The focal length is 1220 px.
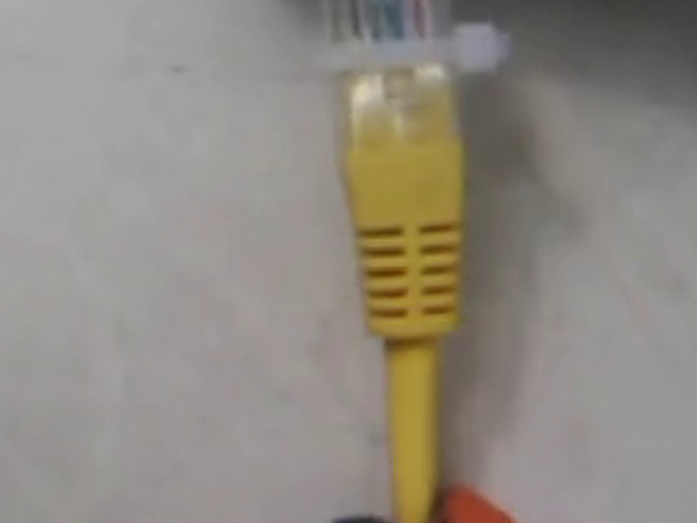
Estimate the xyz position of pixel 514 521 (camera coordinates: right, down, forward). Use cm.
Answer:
(1.8, 2.8, 12.9)

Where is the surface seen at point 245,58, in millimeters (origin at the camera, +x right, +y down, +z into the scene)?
(-11, -22, 134)

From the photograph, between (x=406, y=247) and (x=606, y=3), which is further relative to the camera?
(x=606, y=3)

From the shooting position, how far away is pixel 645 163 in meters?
0.134

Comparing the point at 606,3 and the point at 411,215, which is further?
the point at 606,3

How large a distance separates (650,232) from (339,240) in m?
0.034

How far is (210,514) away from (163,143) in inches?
1.56

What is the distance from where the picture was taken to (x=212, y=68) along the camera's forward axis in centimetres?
13.3

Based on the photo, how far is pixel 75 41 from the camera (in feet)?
0.437

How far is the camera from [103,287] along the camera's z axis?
0.428ft

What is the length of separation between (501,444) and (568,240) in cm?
2.3

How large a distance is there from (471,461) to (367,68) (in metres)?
0.044

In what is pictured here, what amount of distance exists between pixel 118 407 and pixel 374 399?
0.027m

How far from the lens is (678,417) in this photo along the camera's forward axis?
0.132 meters

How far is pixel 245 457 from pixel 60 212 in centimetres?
3.2

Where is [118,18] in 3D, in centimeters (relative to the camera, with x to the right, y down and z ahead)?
(-2.5, -2.6, 13.4)

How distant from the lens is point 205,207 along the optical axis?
132mm

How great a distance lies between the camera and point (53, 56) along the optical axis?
0.133m

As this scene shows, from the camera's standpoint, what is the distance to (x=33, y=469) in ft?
0.420

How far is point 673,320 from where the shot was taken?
0.435 feet
